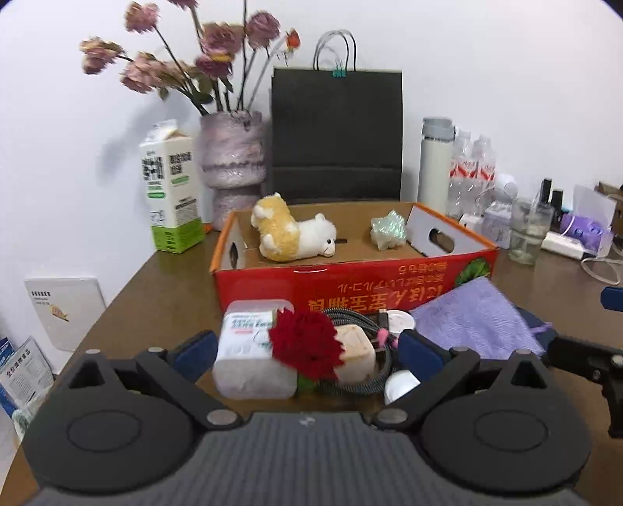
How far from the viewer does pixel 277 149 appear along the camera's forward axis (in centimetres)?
51.1

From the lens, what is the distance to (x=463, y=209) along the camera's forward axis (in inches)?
25.59

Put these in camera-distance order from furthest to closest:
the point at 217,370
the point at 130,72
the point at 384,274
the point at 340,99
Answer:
the point at 340,99
the point at 130,72
the point at 384,274
the point at 217,370

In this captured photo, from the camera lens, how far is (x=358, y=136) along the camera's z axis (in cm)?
50.7

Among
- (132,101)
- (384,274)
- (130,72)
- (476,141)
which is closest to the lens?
(384,274)

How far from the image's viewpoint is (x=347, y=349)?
0.217 m

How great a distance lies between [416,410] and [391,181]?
53.3 cm

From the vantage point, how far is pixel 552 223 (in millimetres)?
632

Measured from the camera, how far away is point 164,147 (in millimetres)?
398

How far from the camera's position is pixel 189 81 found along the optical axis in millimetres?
430

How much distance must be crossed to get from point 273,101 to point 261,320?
41.9cm

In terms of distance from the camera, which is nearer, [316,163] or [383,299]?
[383,299]

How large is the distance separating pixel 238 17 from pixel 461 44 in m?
0.542

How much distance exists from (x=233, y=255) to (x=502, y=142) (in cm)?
74.3

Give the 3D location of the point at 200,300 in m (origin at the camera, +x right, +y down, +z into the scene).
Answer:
(-0.133, 0.050, 0.342)

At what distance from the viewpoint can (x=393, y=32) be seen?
498mm

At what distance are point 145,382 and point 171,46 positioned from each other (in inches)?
28.32

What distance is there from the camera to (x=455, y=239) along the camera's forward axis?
1.248ft

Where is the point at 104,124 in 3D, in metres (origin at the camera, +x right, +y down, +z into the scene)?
(-0.514, -0.344, 0.543)

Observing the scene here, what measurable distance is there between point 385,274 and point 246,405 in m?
0.177

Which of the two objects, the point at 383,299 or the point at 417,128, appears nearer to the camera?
the point at 383,299

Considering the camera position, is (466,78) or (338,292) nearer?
(338,292)

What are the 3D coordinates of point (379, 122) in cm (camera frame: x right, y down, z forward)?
(13.4, -26.0, 49.4)
